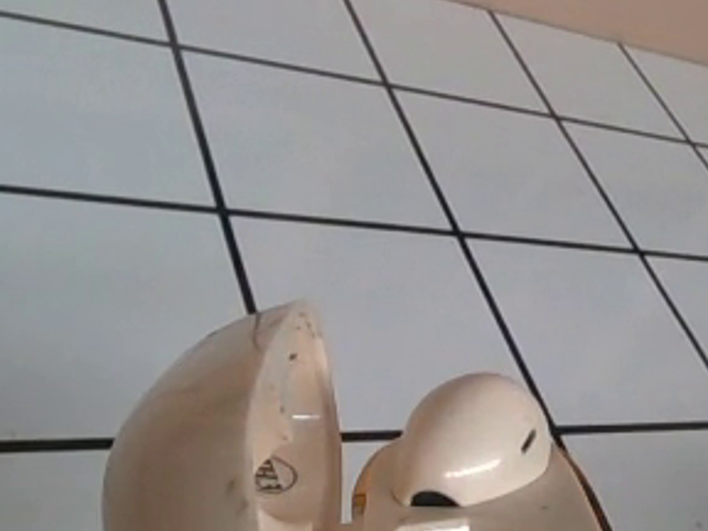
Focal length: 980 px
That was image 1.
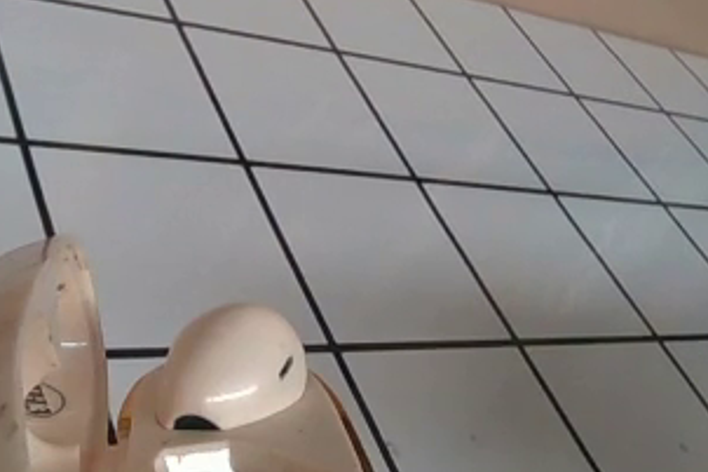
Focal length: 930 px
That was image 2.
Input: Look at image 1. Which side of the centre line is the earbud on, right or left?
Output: right
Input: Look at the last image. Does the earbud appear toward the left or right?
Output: left
